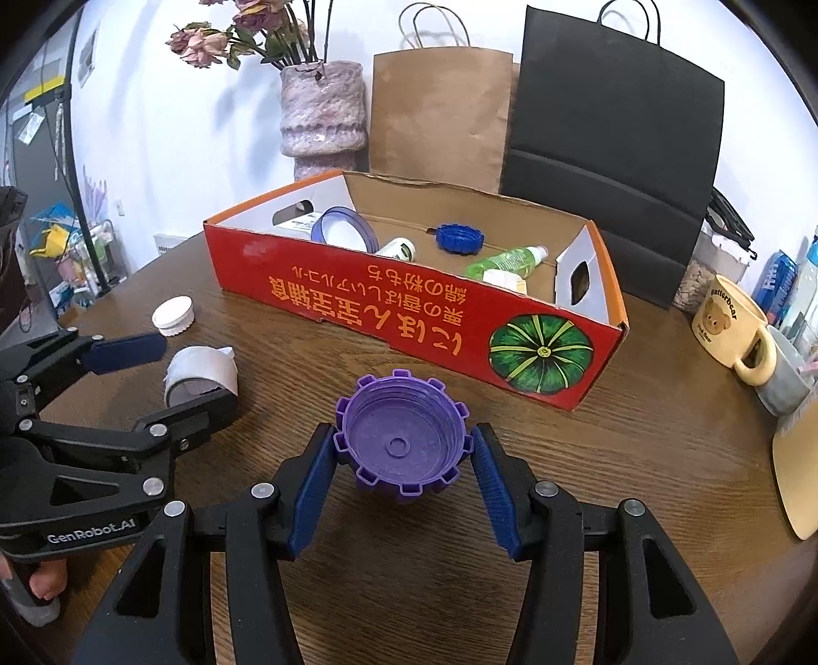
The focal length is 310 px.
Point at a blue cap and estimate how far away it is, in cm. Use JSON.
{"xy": [455, 239], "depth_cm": 31.7}
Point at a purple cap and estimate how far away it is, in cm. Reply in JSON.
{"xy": [404, 439], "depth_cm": 11.7}
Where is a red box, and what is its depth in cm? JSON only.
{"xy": [543, 345], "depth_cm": 15.6}
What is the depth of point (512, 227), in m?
0.33
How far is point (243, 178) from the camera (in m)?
0.57
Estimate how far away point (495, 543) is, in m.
0.12
